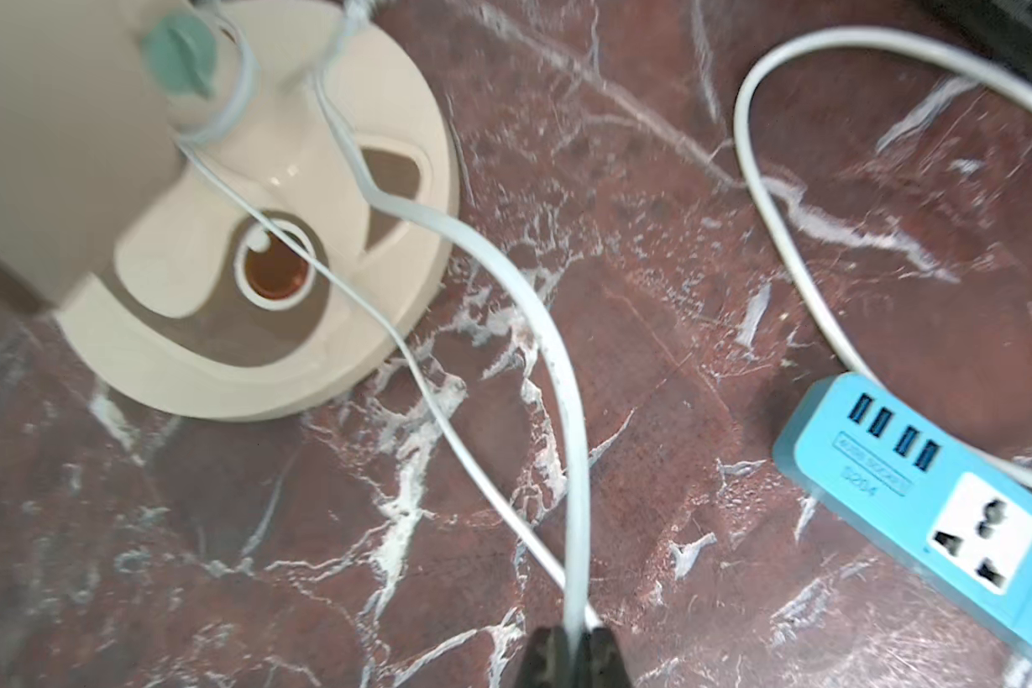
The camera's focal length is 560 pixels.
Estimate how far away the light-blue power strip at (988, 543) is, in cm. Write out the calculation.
Real size ≈ 5.2 cm
Edge pixels: (951, 596), (1027, 489)
Size in the image = √((1027 - 951)² + (596 - 489)²) = 131 px
Depth = focal length × real size / size in the image = 560 × 5.2 / 131 = 22.2 cm
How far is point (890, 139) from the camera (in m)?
0.298
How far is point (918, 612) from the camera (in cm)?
25.4
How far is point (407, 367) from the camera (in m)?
0.289
